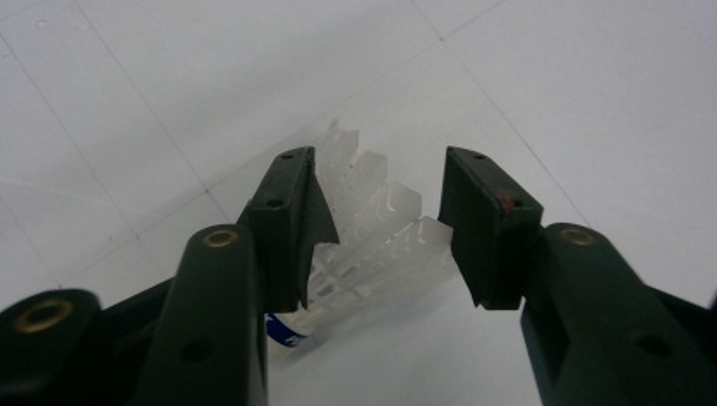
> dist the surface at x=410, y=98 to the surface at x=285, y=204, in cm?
10.0 centimetres
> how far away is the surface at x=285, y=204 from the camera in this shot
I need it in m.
0.078 metres
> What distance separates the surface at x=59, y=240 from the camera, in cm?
13.4 centimetres
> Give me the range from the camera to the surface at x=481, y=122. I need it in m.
0.161 metres
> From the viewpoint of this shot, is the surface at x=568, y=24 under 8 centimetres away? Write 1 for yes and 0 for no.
0
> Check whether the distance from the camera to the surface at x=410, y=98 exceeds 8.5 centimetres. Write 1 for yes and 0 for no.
1
